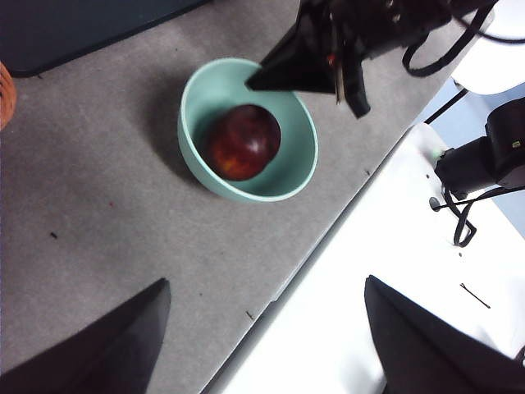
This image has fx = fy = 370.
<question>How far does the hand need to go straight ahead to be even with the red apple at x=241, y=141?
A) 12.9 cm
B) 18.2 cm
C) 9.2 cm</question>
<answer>B</answer>
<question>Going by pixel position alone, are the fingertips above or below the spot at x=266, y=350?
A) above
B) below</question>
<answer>A</answer>
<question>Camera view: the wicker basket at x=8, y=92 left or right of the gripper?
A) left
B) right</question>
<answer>A</answer>
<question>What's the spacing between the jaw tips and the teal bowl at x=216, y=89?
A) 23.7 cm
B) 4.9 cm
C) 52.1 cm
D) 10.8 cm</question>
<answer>A</answer>
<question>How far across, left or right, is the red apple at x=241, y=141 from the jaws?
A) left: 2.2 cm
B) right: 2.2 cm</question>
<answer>A</answer>
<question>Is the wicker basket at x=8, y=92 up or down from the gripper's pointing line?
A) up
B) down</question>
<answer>A</answer>
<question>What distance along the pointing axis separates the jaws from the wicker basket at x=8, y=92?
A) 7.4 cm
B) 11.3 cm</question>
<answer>B</answer>
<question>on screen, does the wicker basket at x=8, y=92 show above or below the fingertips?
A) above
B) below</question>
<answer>A</answer>
